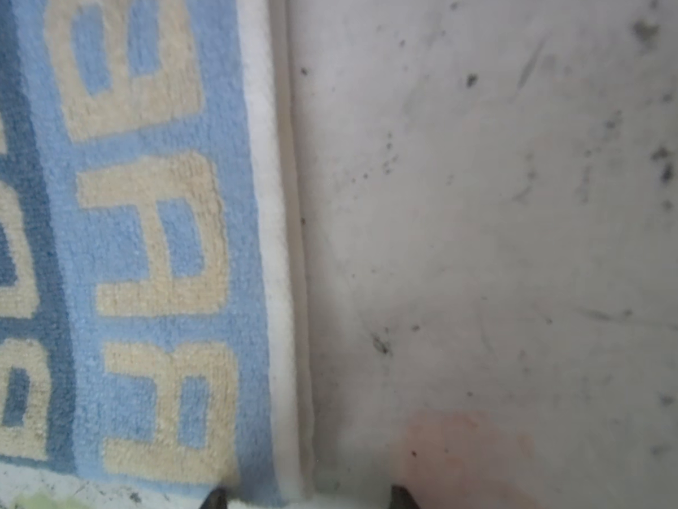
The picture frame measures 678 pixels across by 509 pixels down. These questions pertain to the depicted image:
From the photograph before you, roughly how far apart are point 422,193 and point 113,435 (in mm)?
97

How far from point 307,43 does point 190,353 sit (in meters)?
0.070

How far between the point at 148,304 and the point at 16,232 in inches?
1.64

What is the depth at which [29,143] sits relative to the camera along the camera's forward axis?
88 millimetres

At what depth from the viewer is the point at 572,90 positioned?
77 mm

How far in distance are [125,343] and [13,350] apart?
0.129 feet

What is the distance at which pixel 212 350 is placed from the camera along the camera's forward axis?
0.086 metres

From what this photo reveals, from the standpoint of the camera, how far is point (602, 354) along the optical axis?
80mm

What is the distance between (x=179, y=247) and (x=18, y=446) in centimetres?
8.6

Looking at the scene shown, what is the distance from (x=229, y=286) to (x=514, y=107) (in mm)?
67

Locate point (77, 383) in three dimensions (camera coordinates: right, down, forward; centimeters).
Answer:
(-7.1, 3.3, 9.4)

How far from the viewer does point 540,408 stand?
8.3 centimetres

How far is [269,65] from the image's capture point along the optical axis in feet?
0.255

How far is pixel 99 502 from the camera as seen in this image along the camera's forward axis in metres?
0.114

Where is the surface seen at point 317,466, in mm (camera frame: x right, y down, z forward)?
(-6, 53, 96)

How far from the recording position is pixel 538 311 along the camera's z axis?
0.082 metres

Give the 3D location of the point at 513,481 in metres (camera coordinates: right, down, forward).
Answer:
(0.039, 0.049, 0.086)

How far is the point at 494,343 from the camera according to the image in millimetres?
84
